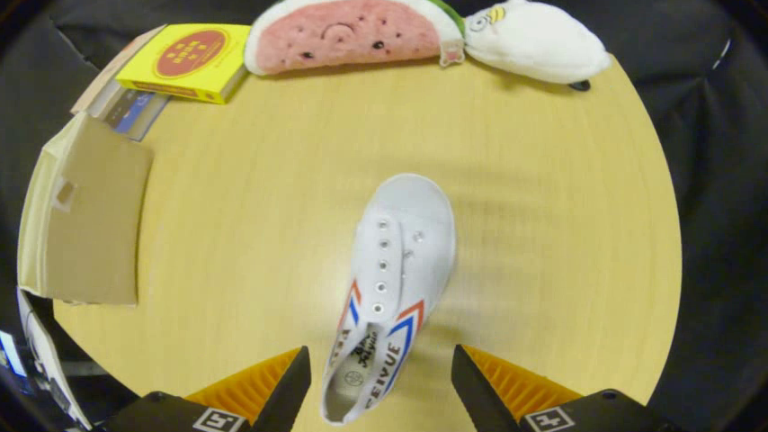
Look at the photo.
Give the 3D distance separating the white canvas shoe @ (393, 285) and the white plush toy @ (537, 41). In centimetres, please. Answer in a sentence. The real-world distance between the white canvas shoe and the white plush toy is approximately 33.1cm.
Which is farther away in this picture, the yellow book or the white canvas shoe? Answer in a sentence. Looking at the yellow book and the white canvas shoe, the one further back is the yellow book.
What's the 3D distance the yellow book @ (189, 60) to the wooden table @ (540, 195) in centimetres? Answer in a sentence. Between the yellow book and the wooden table, the distance is 55.0cm.
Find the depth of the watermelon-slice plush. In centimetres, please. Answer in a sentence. From the lens, the watermelon-slice plush is about 24.9cm away.
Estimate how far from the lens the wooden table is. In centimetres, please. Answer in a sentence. From the viewpoint of this photo, the wooden table is 26.0cm away.
